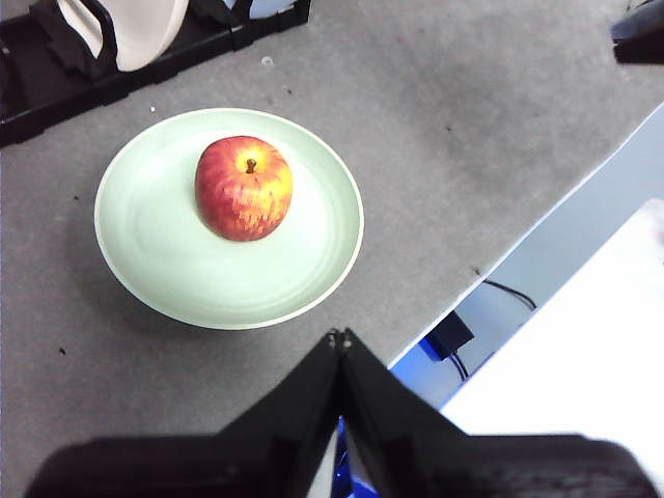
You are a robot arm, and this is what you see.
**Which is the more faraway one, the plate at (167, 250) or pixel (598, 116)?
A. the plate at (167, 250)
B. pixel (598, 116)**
B.

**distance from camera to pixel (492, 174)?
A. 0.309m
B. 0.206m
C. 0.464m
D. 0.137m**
C.

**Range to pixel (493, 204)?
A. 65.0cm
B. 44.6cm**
B.

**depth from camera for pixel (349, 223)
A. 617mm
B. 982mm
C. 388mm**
C.

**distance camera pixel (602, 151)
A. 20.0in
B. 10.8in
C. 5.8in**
A.

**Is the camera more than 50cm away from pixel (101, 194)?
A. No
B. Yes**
A.

